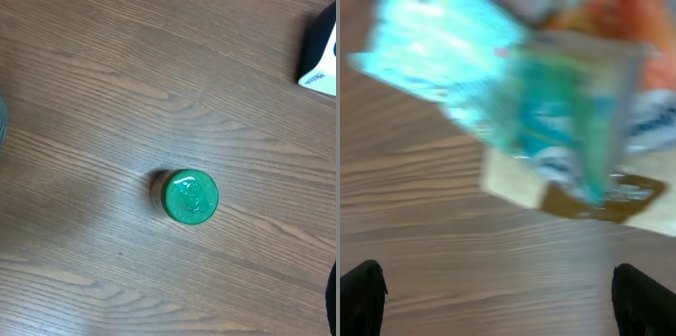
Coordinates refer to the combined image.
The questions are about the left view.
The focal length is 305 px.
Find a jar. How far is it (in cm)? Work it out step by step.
Pixel: (191, 195)
Endpoints: (184, 170), (184, 223)
Span in the image = 223 - 170 = 53 px
Physical span: about 6.2 cm
Depth = focal length * physical span / span in the image = 305 * 6.2 / 53 = 35.7 cm
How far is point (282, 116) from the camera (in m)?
0.469
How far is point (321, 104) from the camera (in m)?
0.480
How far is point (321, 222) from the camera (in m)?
0.473
